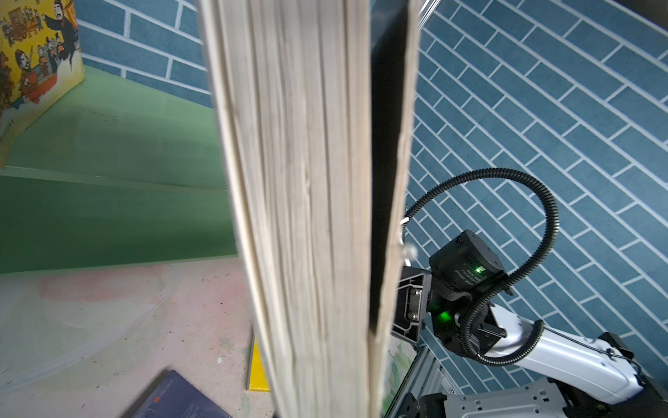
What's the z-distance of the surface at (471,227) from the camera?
698 mm
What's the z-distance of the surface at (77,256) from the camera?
302 mm
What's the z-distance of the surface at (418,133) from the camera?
750 mm
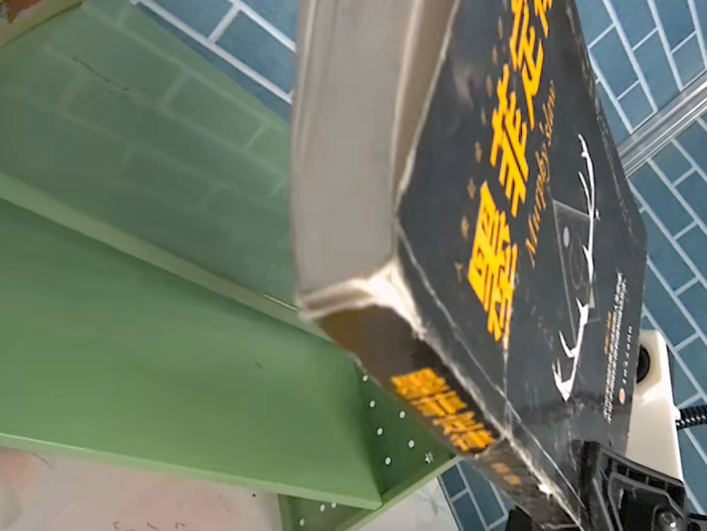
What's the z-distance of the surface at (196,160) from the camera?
327 mm
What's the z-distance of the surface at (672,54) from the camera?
747 mm
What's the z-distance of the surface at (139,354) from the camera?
423 mm
